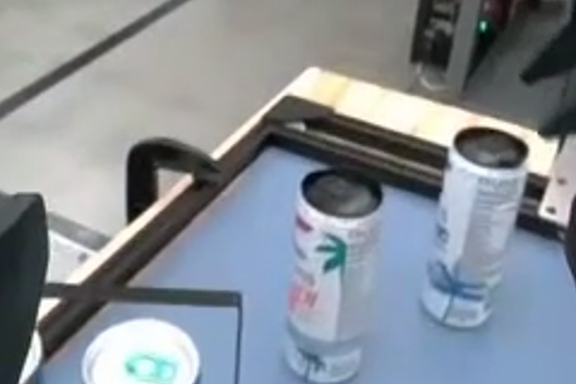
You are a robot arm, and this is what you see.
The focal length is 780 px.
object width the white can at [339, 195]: 52 millimetres
